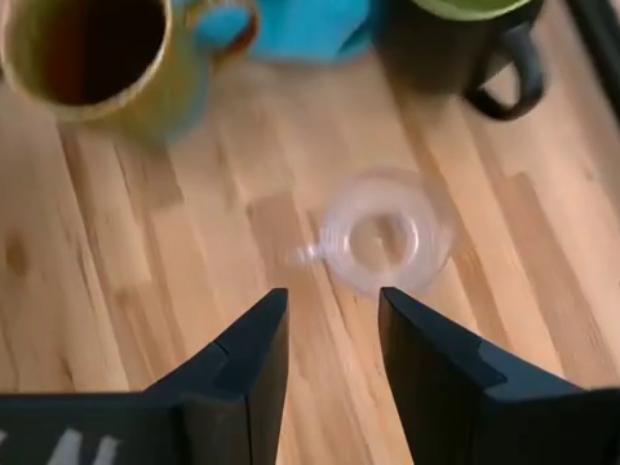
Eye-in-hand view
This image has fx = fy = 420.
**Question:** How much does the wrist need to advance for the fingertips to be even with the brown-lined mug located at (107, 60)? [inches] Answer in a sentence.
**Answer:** In the pointing direction, the distance still to close between the jaws and the brown-lined mug located at (107, 60) is 9 inches.

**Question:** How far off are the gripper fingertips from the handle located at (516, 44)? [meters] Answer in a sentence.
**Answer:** The handle located at (516, 44) is located 0.20 meters from the end effector's fingertips.

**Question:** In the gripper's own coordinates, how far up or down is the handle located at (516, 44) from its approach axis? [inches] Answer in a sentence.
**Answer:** For the arm to point straight at the handle located at (516, 44), its up/down shift in the gripper's frame is 3 inches up.

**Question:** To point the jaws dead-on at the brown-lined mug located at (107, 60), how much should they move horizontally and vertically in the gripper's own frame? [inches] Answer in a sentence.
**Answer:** The sideways and vertical offset from the gripper's axis to the brown-lined mug located at (107, 60) is 6 inches left and 3 inches up.

